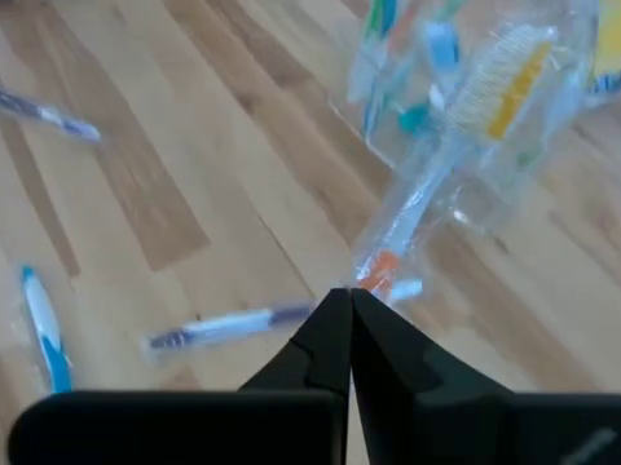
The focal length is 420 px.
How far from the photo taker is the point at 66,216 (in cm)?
32.2

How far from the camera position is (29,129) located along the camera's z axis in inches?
14.27

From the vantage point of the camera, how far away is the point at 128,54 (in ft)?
1.367

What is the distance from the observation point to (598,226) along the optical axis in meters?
0.341

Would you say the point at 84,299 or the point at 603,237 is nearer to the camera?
the point at 84,299

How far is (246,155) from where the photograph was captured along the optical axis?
0.360m

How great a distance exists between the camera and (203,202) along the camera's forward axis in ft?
1.099

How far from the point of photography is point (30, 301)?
0.915 feet

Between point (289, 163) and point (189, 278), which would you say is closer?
point (189, 278)

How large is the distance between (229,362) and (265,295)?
0.052 meters

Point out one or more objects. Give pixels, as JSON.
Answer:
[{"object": "wrapped orange-bristled toothbrush", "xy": [484, 110]}]

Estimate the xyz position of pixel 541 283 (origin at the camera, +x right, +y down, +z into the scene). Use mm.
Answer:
(173, 38, 313)

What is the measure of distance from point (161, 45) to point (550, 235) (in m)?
0.405

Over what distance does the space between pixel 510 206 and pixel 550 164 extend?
0.066m

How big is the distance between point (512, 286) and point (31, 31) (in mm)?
514

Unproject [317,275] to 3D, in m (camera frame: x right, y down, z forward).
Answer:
(0.005, 0.032, 0.308)

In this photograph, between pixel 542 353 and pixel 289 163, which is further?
pixel 289 163

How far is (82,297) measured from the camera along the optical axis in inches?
11.43
